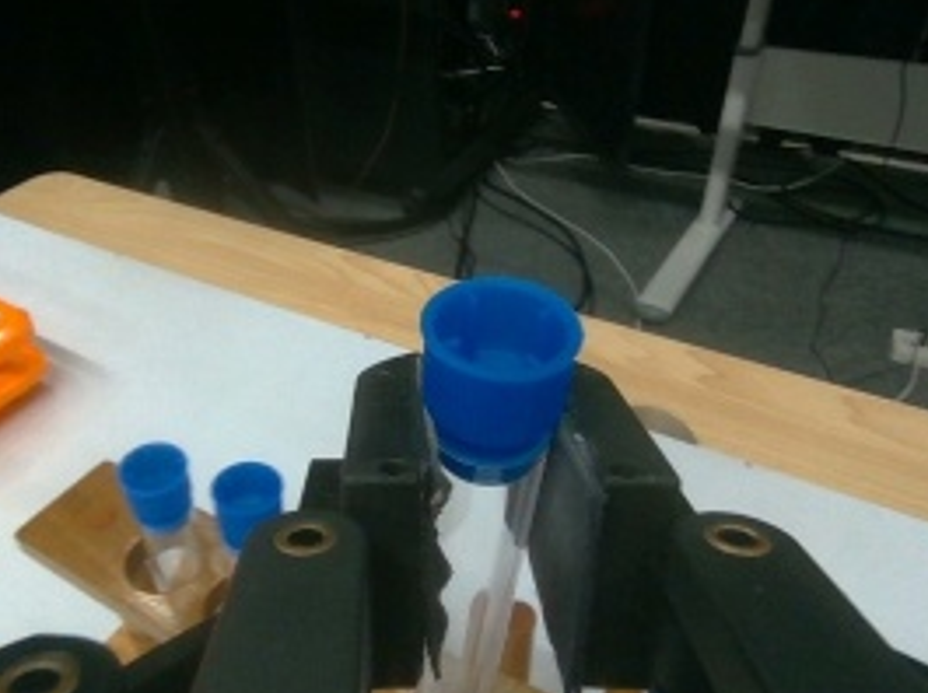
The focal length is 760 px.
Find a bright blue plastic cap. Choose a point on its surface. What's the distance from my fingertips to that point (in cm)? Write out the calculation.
Where the fingertips would meet: pixel (461, 425), depth ≈ 11.2 cm
Bright blue plastic cap: pixel (250, 484), depth ≈ 17.4 cm
Forward = object depth − fingertip depth = 17.4 − 11.2 = 6.2 cm
Right of the fingertips ≈ -4.3 cm
Down from the fingertips ≈ 1.7 cm
Straight-line distance = √(forward² + right² + down²) = √(6.2² + (-4.3)² + 1.7²) = 7.7 cm
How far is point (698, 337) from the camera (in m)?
1.396
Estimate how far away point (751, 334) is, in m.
1.392
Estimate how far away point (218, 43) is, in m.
1.515
